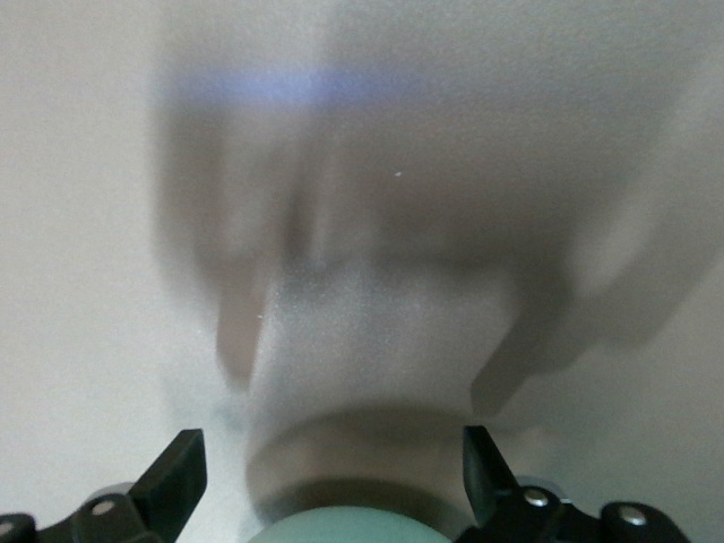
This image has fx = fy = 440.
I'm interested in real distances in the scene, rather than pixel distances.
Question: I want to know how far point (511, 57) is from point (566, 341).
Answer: 8.6 cm

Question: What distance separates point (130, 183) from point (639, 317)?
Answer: 15.6 cm

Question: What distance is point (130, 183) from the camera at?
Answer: 12.6 cm

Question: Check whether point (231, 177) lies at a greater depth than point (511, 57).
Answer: yes

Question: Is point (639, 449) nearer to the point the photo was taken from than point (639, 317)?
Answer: no

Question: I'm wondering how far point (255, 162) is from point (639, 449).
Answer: 16.7 cm

